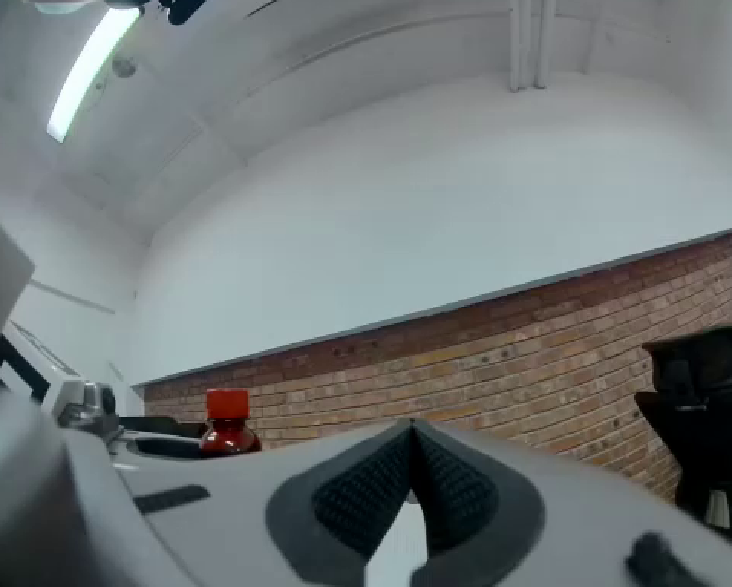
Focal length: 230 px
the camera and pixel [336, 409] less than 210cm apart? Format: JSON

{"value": true}

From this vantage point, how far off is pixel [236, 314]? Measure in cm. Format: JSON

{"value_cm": 126.3}

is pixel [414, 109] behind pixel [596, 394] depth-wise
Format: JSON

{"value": true}

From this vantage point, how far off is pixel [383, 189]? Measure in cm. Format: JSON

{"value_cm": 114.1}

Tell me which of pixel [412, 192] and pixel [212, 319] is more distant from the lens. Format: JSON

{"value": "pixel [212, 319]"}

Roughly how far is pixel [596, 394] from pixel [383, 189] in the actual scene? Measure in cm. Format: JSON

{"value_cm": 134.8}

